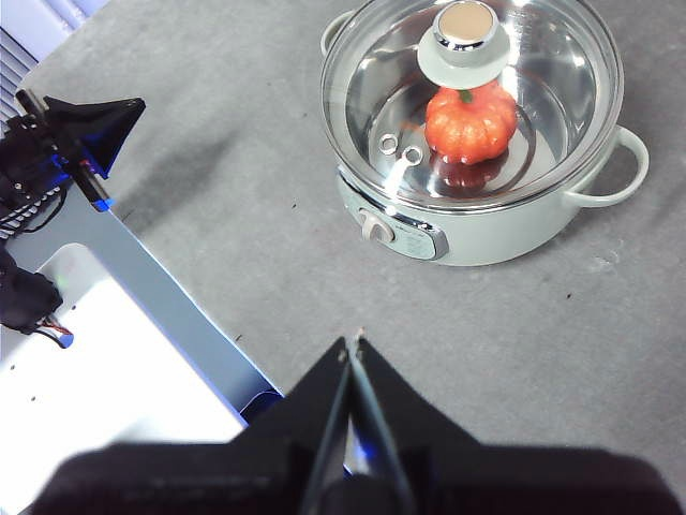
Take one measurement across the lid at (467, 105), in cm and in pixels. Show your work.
Physical size ≈ 23.4 cm
Endpoints: (323, 105), (620, 105)
Size in pixels = 620 - 323 = 297 px
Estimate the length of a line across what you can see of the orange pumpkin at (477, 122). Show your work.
Physical size ≈ 7.7 cm
Endpoints: (425, 130), (515, 117)
Size in pixels = √((515 - 425)² + (130 - 117)²) = 91 px
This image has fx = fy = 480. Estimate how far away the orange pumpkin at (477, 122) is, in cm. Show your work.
Distance from the camera = focal length · physical size / size in pixels = 480 · 7.7 / 91 = 40.6 cm
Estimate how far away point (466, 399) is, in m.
0.440
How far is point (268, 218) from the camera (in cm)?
54.8
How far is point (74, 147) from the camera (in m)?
0.447
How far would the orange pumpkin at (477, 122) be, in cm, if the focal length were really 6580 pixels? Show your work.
Distance from the camera = focal length · physical size / size in pixels = 6580 · 7.7 / 91 = 556.8 cm
